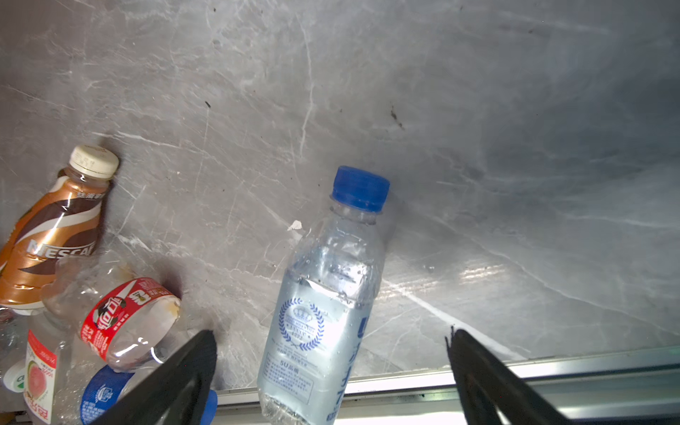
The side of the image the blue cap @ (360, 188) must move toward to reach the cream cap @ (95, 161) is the left.
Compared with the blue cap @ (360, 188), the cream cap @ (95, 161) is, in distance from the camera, farther.
